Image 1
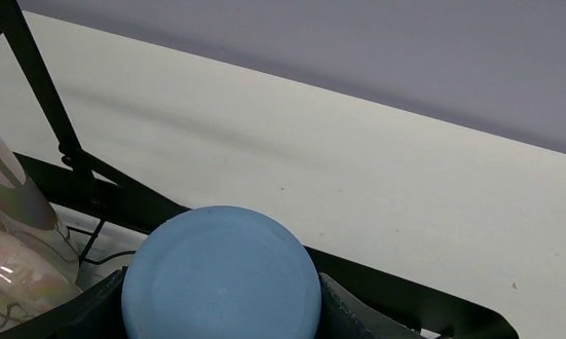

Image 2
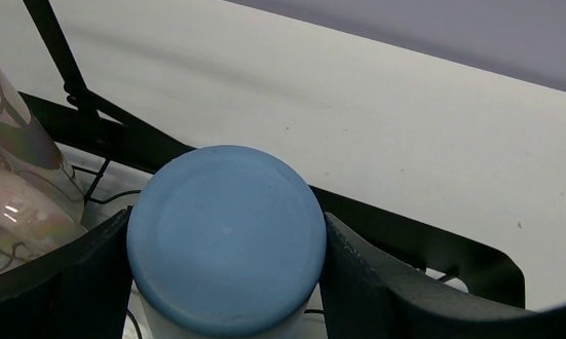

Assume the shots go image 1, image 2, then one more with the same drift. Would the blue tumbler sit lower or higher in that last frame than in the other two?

Higher

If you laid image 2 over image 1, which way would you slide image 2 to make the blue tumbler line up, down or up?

Down

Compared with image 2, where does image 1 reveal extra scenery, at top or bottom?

Top

